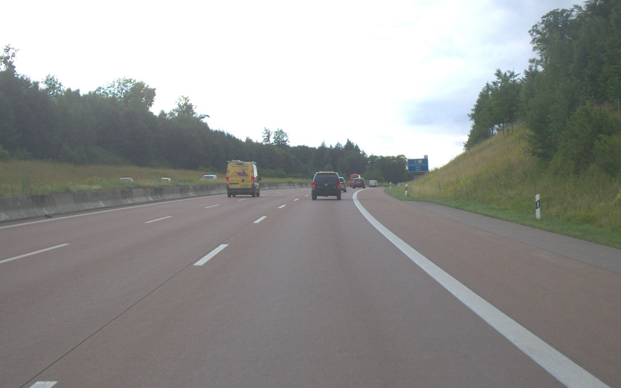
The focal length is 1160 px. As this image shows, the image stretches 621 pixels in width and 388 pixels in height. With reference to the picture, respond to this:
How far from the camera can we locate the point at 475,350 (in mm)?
10185

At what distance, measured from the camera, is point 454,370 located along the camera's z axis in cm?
911

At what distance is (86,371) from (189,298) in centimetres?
538

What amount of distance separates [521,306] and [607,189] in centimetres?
3451

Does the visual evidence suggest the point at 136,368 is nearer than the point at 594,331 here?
Yes

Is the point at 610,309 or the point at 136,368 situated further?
the point at 610,309

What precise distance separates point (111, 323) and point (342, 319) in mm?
2413

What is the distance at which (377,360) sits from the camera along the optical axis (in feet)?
31.5

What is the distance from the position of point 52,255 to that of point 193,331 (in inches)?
433

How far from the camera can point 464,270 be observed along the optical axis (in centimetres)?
1867

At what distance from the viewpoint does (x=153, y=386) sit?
8.35m

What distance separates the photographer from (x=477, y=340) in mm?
10785

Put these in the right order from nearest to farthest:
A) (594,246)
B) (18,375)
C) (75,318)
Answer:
(18,375) → (75,318) → (594,246)

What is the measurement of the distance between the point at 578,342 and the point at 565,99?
52.7m

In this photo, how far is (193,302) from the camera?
45.3ft

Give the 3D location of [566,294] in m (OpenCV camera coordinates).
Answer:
(3.30, 1.28, 15.00)

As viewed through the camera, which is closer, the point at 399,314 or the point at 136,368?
the point at 136,368

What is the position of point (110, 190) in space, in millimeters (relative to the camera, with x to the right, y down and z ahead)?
(-9324, -182, 54125)

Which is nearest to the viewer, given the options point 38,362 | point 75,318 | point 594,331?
point 38,362

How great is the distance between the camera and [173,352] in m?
9.99

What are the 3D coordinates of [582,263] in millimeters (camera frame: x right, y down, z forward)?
(4724, 1203, 20133)

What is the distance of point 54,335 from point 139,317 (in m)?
1.51

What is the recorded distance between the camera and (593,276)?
57.8 feet
